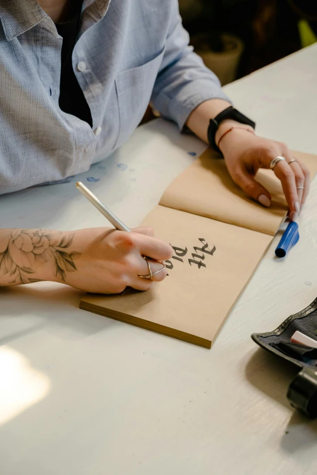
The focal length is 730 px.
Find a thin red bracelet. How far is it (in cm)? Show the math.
Pixel: (231, 129)
Edges: (219, 138), (252, 128)
Size in pixels = √((252 − 219)² + (138 − 128)²) = 34 px
Real size ≈ 5.1 cm
Distance from the camera = focal length × real size / size in pixels = 730 × 5.1 / 34 = 109.5 cm
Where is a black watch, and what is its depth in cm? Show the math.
Pixel: (224, 116)
Edges: (207, 136), (241, 113)
Size in pixels = √((241 − 207)² + (136 − 113)²) = 41 px
Real size ≈ 6.1 cm
Distance from the camera = focal length × real size / size in pixels = 730 × 6.1 / 41 = 108.6 cm
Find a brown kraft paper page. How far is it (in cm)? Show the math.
Pixel: (189, 277)
Edges: (129, 323), (255, 232)
Size in pixels = √((255 − 129)² + (323 − 232)²) = 155 px
Real size ≈ 17.8 cm
Distance from the camera = focal length × real size / size in pixels = 730 × 17.8 / 155 = 83.8 cm
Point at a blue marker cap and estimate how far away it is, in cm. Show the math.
Pixel: (288, 239)
Edges: (278, 256), (296, 222)
Size in pixels = √((296 − 278)² + (256 − 222)²) = 38 px
Real size ≈ 4.8 cm
Distance from the camera = focal length × real size / size in pixels = 730 × 4.8 / 38 = 92.2 cm
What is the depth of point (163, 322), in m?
0.792
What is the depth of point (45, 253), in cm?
84.3
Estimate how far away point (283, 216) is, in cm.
94.4
